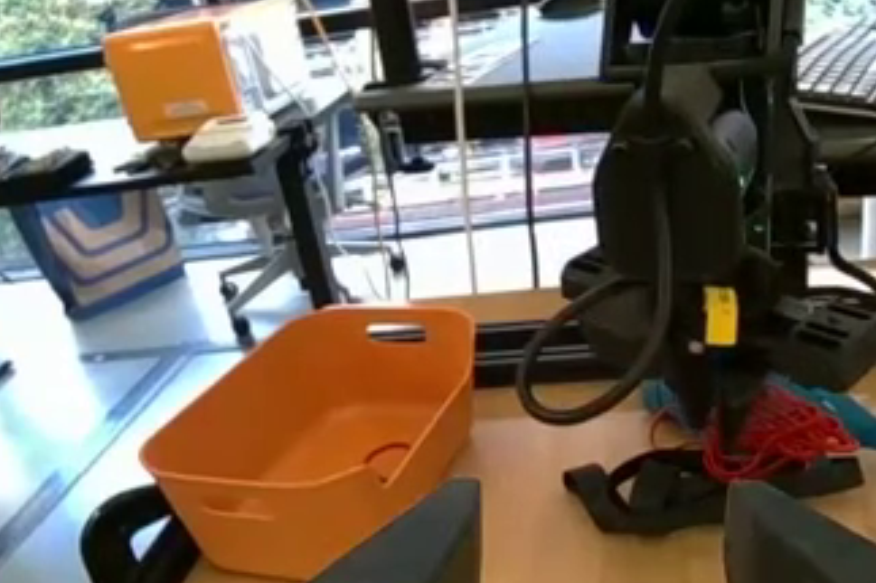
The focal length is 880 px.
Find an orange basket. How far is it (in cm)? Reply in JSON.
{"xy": [315, 443], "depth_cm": 60.6}
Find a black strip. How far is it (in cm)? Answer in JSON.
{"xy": [20, 527], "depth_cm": 214.8}
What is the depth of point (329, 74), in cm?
244.0
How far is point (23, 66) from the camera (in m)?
3.31
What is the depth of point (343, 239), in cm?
277.6
